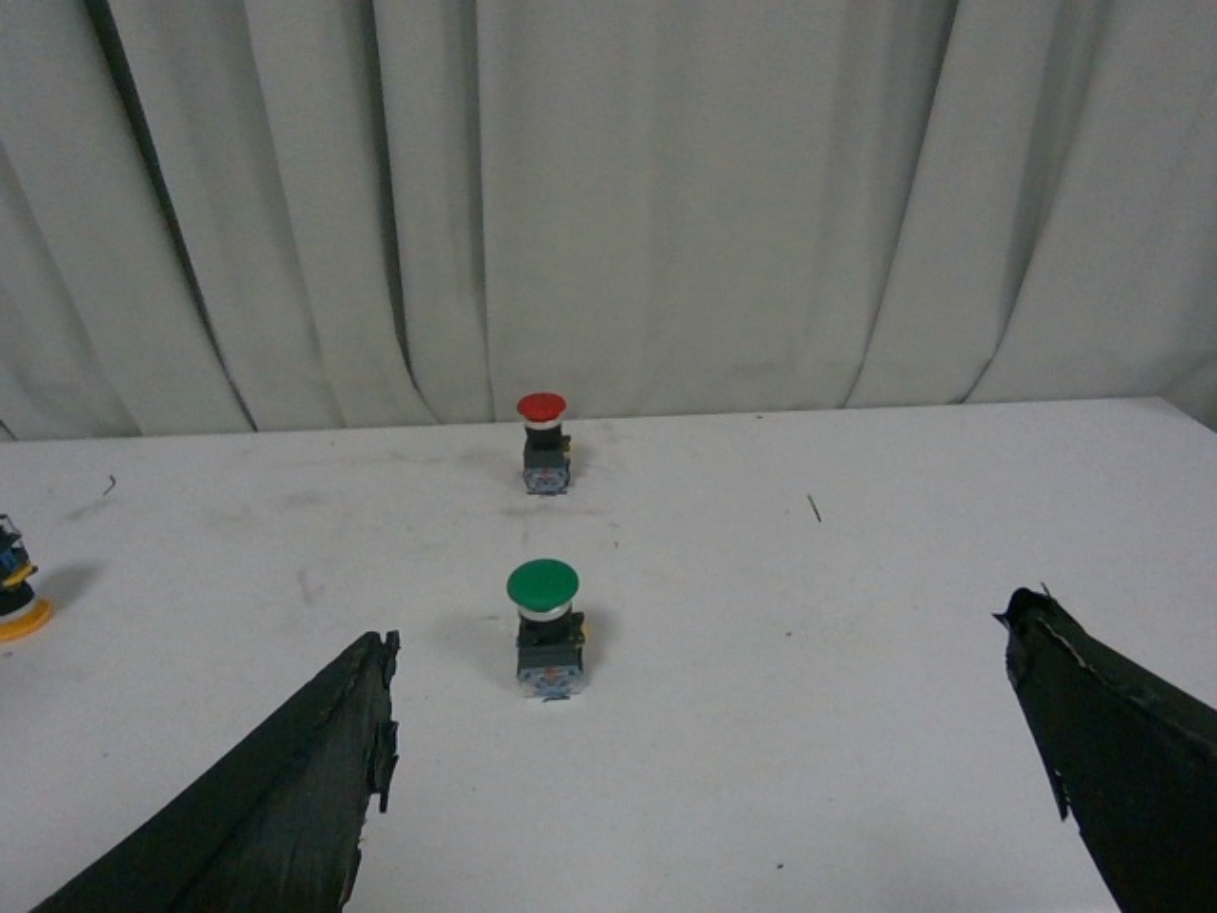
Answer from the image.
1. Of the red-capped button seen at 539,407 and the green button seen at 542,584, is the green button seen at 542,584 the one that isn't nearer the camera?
No.
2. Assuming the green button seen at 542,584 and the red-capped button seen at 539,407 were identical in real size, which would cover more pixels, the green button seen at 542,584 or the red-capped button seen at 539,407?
The green button.
